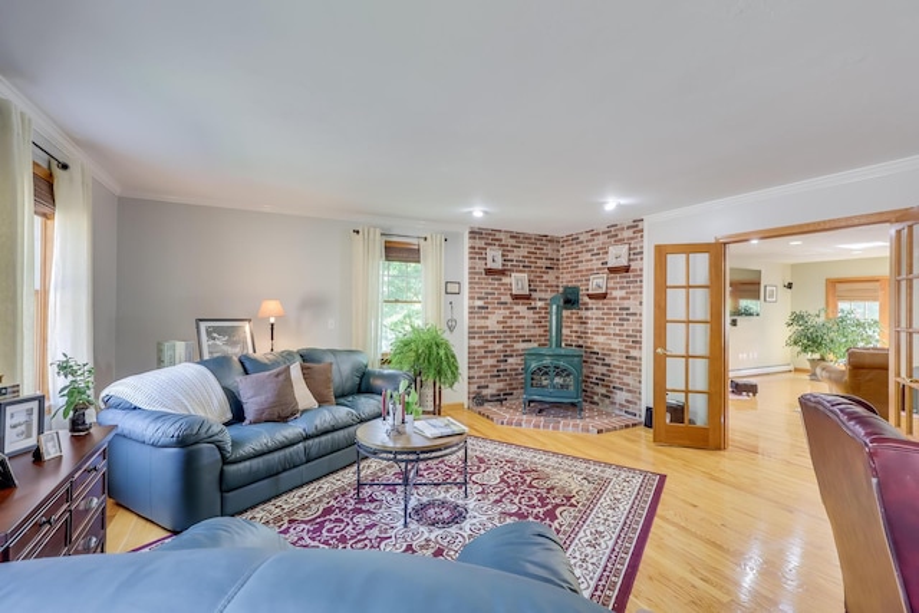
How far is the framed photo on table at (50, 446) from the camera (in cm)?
168.6
